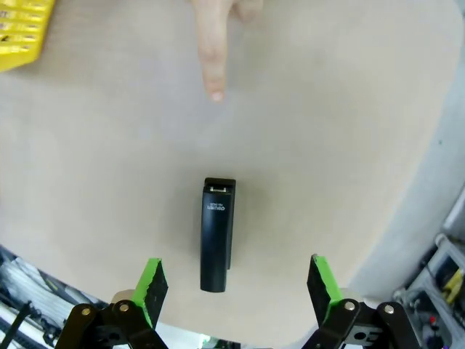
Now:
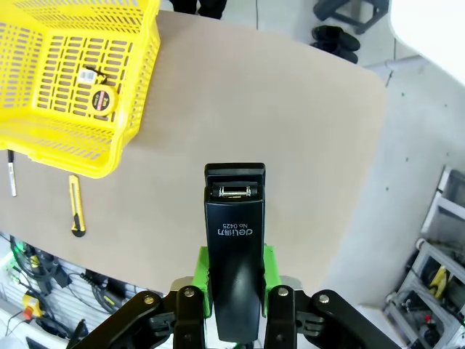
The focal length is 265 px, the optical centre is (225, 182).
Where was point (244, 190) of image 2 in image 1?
moved
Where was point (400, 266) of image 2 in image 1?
[414, 261]
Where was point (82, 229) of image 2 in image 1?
out of view
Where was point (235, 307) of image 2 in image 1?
moved
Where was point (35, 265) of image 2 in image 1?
out of view
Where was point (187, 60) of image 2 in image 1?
out of view
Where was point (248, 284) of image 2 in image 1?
moved
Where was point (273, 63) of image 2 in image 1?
out of view
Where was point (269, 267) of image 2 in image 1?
on the gripper
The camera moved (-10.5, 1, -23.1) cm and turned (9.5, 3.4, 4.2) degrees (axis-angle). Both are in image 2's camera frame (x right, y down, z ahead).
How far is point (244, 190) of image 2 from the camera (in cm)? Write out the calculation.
Match in image 1: it moved, so can't triangulate
Depth ≈ 11.6 cm
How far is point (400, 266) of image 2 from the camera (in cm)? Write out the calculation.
Match in image 1: (414, 261)
Lens distortion: too large to triangulate
Depth ≈ 129.4 cm
